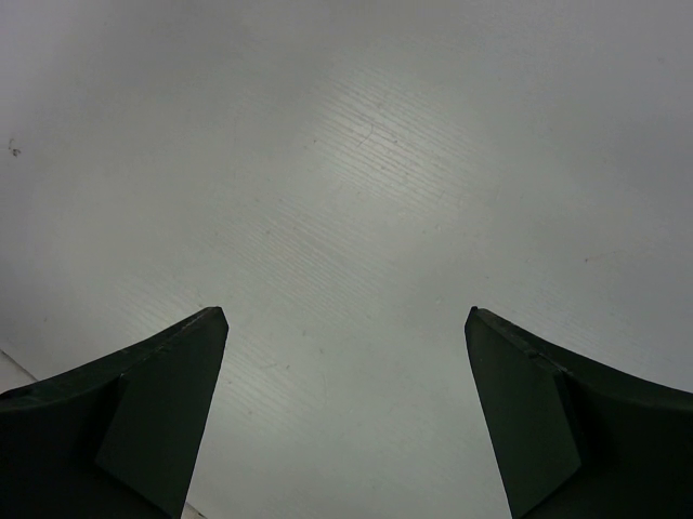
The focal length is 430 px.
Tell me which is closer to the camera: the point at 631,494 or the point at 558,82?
the point at 631,494

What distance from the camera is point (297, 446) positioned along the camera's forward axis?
0.951 feet

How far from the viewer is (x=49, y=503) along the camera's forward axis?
0.067 m

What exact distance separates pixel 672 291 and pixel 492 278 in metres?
0.109

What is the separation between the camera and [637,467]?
0.198ft

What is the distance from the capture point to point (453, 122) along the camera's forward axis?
29.4 cm

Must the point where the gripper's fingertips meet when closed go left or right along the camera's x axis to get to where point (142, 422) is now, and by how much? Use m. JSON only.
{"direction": "left", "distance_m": 0.043}

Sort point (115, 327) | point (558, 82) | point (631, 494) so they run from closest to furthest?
point (631, 494) < point (558, 82) < point (115, 327)

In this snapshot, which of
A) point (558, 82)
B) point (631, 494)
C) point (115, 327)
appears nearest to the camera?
point (631, 494)

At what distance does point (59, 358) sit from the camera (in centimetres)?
32.5

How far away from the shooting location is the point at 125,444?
3.31 inches

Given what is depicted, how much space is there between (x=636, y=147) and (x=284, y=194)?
23.6 cm

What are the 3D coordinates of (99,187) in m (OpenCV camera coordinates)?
(-0.192, -0.056, 0.334)

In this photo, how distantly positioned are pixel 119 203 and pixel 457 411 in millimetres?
290

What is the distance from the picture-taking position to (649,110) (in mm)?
274

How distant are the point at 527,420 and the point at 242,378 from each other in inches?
9.37

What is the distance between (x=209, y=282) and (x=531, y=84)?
264 millimetres

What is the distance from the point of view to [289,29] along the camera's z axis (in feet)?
1.051

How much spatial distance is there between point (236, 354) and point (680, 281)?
29.3 centimetres

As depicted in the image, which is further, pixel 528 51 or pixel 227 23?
pixel 227 23

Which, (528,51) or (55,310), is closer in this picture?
(528,51)

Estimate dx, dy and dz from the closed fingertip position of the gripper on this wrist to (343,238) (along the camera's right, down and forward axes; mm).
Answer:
(1, -34, 149)

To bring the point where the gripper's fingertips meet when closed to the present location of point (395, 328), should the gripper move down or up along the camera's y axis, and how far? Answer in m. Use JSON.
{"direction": "down", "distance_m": 0.026}

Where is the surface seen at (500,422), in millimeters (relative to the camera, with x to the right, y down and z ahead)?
(43, 44, 114)

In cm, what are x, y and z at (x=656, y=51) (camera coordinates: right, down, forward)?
(20.6, -13.6, 27.7)

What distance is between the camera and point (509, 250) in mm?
279

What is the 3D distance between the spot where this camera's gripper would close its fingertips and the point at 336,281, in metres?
0.147
